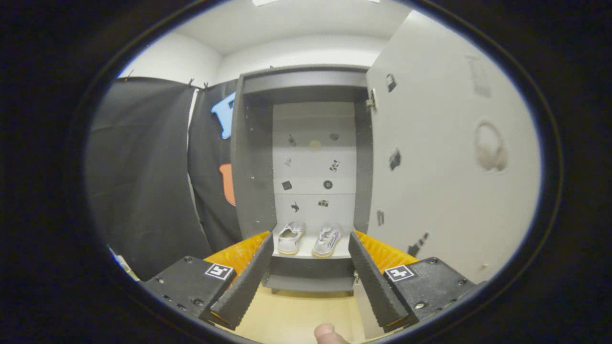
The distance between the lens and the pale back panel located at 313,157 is 622 millimetres.
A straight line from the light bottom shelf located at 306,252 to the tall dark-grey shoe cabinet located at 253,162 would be 372 millimetres long.
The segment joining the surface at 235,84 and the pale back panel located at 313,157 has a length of 811 millimetres.
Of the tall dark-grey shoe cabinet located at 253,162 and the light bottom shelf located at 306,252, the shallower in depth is the light bottom shelf.
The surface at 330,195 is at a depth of 631 millimetres.
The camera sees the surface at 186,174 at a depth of 745 millimetres.
